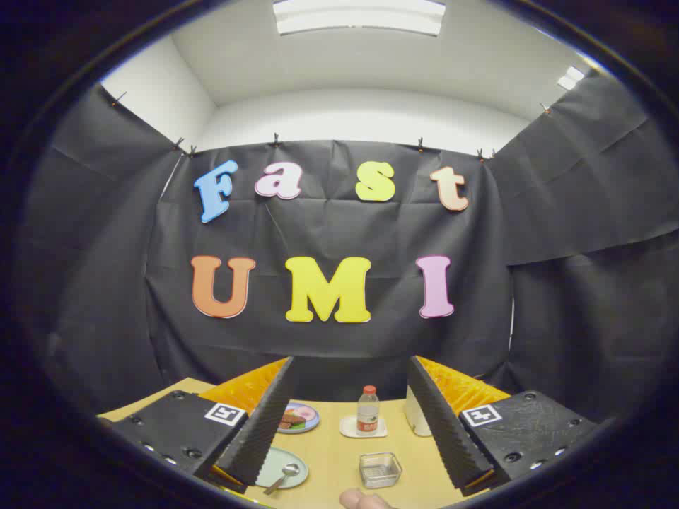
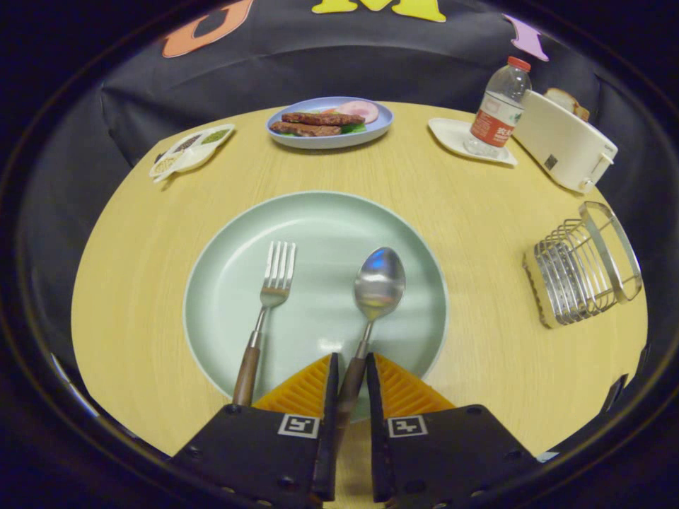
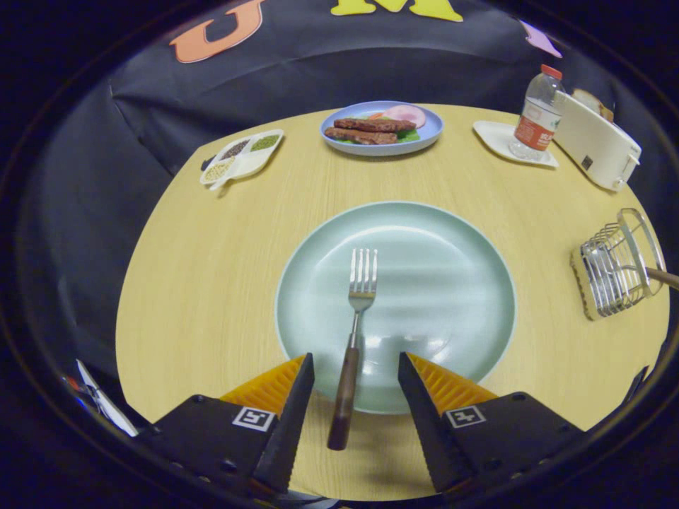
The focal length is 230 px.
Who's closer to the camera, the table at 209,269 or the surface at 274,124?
The table at 209,269

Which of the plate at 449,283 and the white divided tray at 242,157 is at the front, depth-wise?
The plate

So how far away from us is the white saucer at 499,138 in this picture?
0.27 m

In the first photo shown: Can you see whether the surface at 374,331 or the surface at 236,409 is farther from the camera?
The surface at 374,331

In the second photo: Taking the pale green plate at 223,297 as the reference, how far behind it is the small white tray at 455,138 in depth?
0.12 m

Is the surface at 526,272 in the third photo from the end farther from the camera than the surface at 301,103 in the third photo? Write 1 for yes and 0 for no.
1

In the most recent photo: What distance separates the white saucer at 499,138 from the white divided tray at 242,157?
0.47 m

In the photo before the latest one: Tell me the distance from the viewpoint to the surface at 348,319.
0.17 m

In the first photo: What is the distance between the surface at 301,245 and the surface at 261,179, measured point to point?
0.46 m

